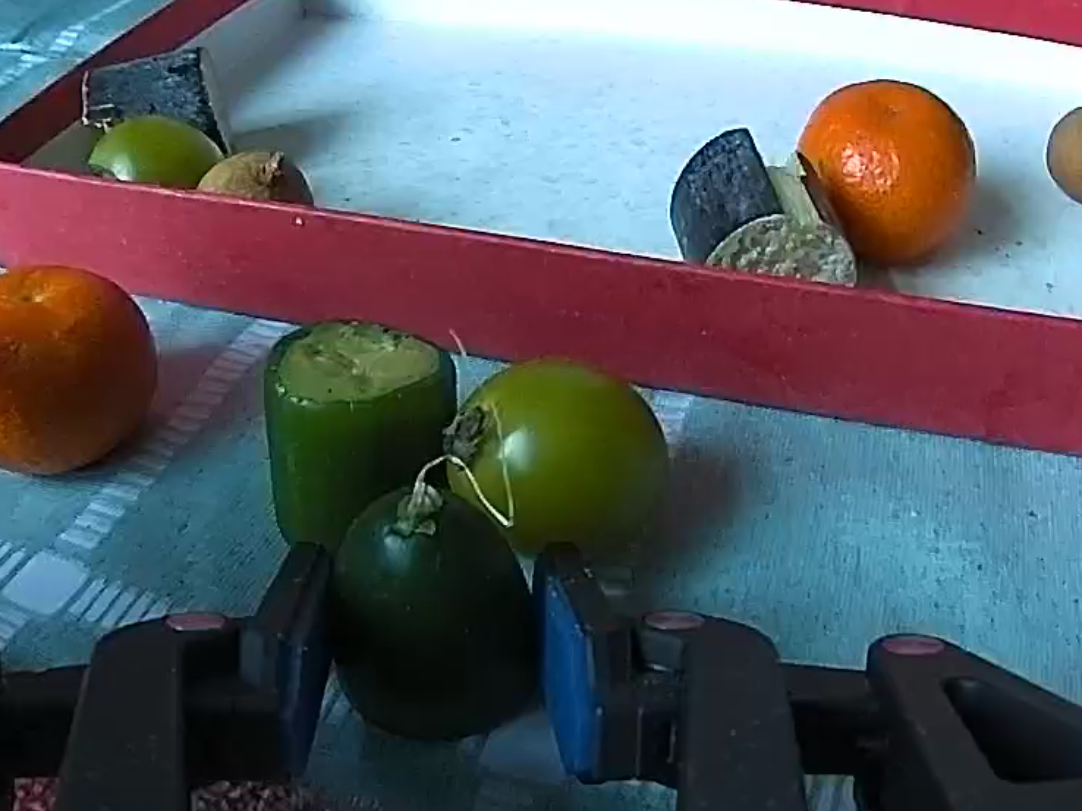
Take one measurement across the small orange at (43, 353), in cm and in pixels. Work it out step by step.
True span ≈ 4.0 cm
Opposite edges: (43, 267), (43, 474)
Apparent span = 474 − 267 = 207 px
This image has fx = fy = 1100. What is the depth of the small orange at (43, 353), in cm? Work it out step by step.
Depth = focal length × true span ÷ apparent span = 1100 × 4.0 ÷ 207 = 21.3 cm
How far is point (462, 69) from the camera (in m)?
0.345
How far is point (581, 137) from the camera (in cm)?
30.5
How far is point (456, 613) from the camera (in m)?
0.122
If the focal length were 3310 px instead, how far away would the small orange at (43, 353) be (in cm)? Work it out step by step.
Depth = focal length × true span ÷ apparent span = 3310 × 4.0 ÷ 207 = 64.0 cm
